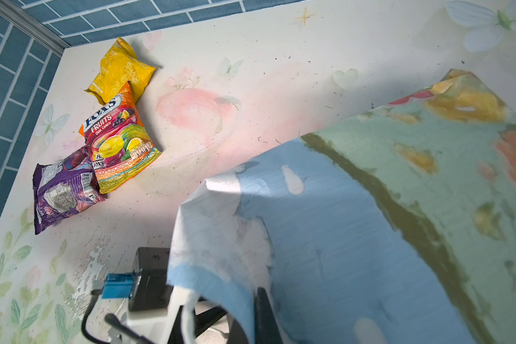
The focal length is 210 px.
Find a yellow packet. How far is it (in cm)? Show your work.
Position in the image: (118, 69)
Endpoints: (101, 104), (136, 56)
Span in pixels = √((136 − 101)² + (104 − 56)²) = 59 px
True span ≈ 11.7 cm
Depth = focal length × true span ÷ span in pixels = 210 × 11.7 ÷ 59 = 41.6 cm
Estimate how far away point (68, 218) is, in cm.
41.4
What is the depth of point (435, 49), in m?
0.283
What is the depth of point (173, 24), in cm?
47.4
